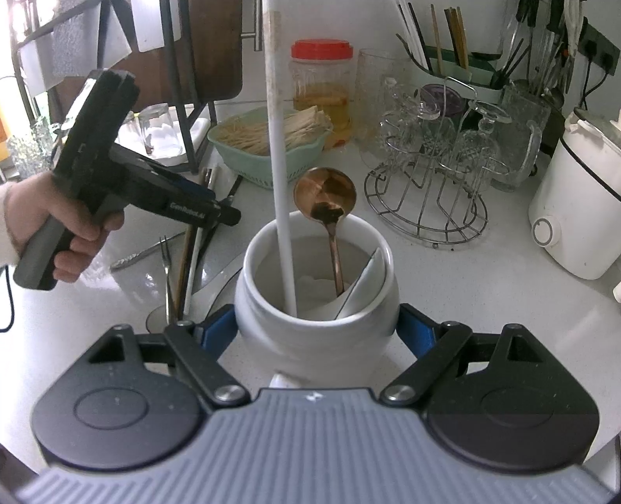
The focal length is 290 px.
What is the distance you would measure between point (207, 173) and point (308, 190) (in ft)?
1.025

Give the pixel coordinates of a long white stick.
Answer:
(278,154)

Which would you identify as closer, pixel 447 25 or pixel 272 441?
pixel 272 441

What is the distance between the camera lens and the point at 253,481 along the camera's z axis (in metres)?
0.034

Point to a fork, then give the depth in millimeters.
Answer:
(167,264), 279 millimeters

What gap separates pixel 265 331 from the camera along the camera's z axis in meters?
0.105

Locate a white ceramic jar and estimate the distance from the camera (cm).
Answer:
[350,342], 10.2 cm

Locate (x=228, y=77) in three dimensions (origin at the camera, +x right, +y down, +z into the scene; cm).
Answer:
(-12.5, -26.1, 36.6)

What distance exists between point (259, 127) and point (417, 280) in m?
0.268

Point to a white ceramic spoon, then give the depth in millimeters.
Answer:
(370, 280), 112 millimeters

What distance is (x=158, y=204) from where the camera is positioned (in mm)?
191

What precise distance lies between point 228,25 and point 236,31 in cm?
1.7

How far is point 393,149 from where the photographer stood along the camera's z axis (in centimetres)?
31.5

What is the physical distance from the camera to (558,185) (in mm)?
251

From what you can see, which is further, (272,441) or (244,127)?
(244,127)

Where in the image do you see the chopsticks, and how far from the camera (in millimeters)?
(193, 248), 287 millimeters

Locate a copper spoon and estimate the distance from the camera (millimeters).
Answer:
(325, 193), 121 millimeters

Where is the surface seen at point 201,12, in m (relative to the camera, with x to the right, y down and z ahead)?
(-0.166, -0.356, 0.297)

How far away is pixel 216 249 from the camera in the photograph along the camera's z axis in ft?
0.971

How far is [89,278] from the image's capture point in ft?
0.863

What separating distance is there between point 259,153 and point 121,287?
22.9cm

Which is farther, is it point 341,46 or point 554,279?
point 341,46

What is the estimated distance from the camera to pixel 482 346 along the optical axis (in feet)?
0.267
